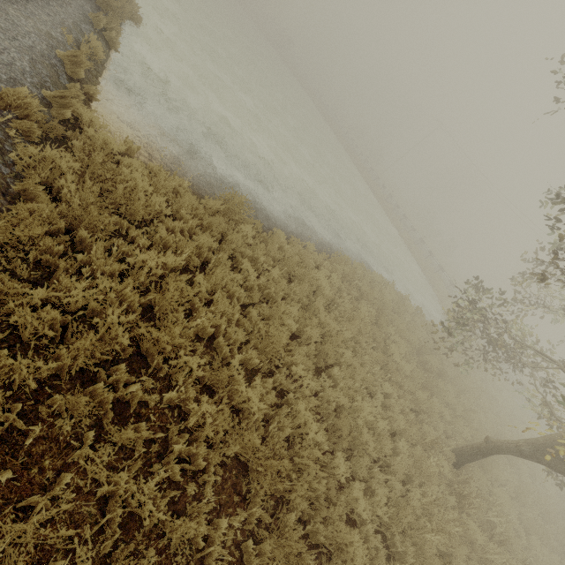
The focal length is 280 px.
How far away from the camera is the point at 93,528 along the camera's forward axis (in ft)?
9.04

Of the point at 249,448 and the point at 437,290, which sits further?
the point at 437,290

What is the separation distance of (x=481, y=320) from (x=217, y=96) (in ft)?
51.2

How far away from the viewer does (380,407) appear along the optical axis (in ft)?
23.5

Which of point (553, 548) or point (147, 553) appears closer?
point (147, 553)

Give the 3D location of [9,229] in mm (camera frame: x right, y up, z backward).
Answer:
(-3517, 676, -3637)

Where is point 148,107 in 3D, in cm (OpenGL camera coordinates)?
(-393, 515, -830)

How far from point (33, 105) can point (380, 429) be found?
8628 mm

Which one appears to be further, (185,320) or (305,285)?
(305,285)

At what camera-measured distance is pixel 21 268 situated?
140 inches

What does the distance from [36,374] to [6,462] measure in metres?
0.80

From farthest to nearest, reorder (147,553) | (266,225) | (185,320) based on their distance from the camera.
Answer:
1. (266,225)
2. (185,320)
3. (147,553)

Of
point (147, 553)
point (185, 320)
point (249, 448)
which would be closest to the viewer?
point (147, 553)

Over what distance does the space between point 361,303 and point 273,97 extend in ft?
78.1

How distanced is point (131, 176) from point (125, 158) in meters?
0.74

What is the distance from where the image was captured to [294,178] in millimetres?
14961

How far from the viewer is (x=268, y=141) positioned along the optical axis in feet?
52.4

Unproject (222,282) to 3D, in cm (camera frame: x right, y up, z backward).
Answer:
(-113, -1, -538)

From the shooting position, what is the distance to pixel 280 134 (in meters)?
19.1

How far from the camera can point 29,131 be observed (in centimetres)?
427

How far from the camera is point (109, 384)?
11.6 ft

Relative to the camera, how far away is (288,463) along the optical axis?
416 cm
